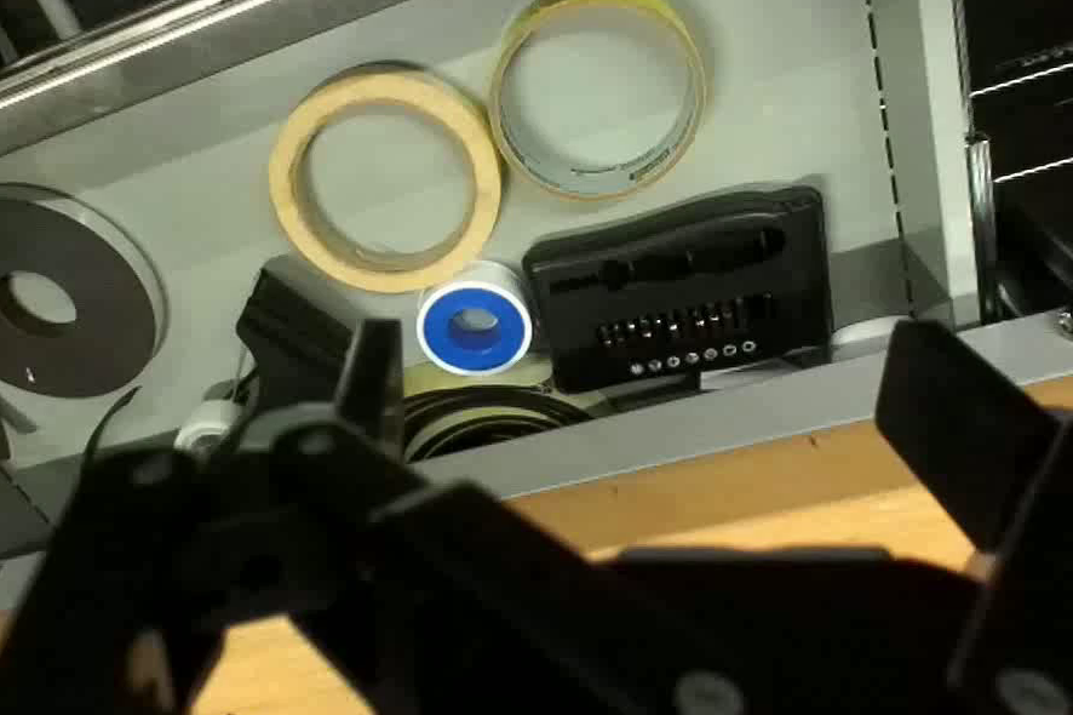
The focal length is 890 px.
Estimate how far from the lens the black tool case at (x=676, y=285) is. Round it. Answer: 39 centimetres.
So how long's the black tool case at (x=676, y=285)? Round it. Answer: 13 centimetres.
